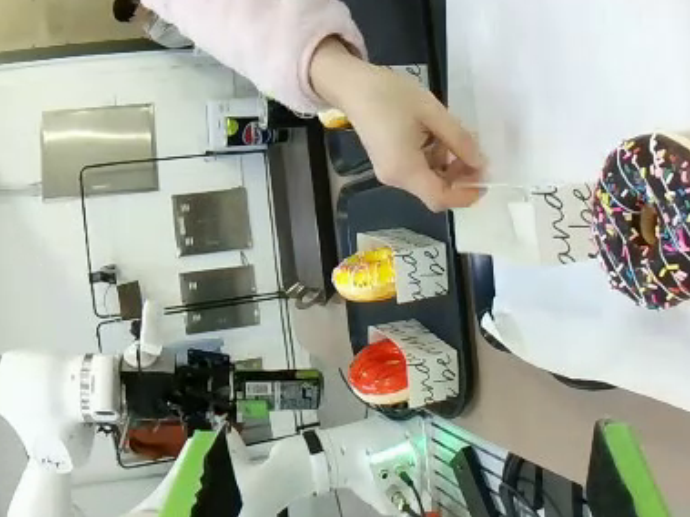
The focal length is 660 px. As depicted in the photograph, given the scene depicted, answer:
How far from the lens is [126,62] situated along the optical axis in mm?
2514

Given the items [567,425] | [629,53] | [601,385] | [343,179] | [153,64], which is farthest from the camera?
[153,64]

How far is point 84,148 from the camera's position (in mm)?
2468

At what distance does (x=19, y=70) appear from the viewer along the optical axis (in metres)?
2.38

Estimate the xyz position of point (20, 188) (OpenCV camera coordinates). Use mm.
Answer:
(-1292, -272, 2398)

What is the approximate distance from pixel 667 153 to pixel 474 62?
0.24 meters

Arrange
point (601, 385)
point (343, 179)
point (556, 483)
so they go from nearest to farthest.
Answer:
point (601, 385), point (556, 483), point (343, 179)

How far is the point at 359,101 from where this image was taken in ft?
1.60

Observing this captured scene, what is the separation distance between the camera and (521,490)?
804mm

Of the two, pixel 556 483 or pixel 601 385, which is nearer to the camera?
pixel 601 385

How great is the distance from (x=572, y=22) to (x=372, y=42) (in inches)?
14.73

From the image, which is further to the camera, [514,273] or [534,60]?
[514,273]

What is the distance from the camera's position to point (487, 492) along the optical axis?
0.92 metres

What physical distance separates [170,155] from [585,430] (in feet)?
7.73

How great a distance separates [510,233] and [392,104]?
13.4 cm

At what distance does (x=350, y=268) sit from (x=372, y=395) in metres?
0.13

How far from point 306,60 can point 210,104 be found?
2224 millimetres

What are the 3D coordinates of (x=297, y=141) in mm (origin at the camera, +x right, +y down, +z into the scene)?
(-82, -199, 1108)

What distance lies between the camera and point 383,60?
0.72m

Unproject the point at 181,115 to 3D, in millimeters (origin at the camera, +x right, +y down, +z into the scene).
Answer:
(-675, -580, 2601)

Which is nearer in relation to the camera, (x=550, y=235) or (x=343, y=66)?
(x=550, y=235)

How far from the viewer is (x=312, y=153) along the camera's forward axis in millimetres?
1040

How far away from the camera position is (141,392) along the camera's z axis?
0.76m
